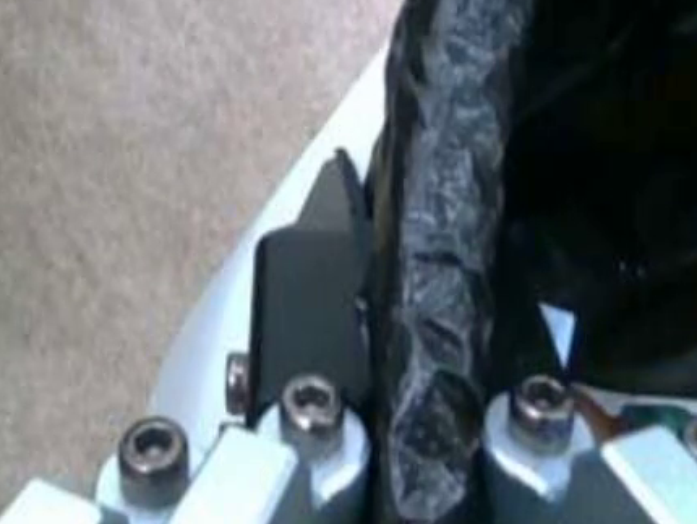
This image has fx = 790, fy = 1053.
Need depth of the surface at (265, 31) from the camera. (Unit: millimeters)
I'd say 633 millimeters.
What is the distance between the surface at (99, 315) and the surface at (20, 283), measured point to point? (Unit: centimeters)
About 4.8 centimeters, straight-line.
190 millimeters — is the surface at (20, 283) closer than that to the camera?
No.
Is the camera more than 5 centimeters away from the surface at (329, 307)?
Yes.
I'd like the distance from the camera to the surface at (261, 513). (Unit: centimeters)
I'd say 7.8 centimeters.
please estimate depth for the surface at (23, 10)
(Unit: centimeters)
Close to 52.9 centimeters.
